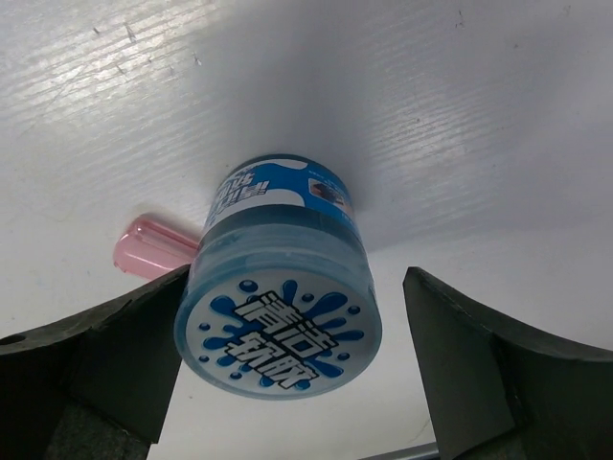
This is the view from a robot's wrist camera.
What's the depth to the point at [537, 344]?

74 mm.

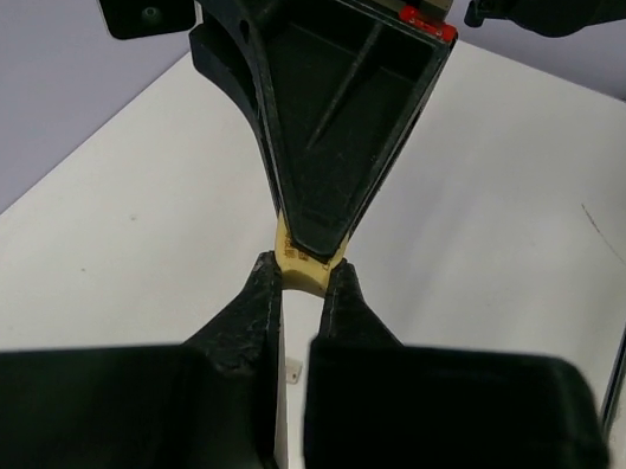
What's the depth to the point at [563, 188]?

582 mm.

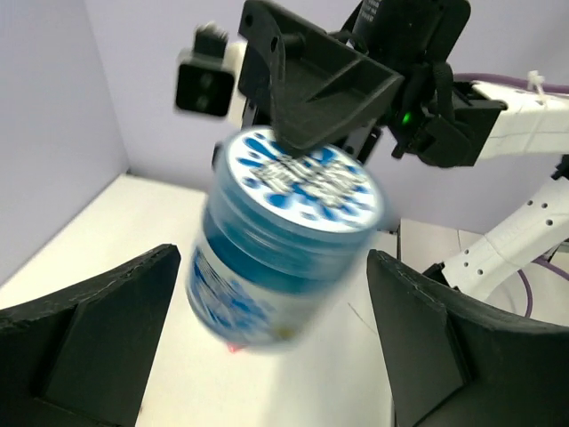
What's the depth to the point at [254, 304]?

127 mm.

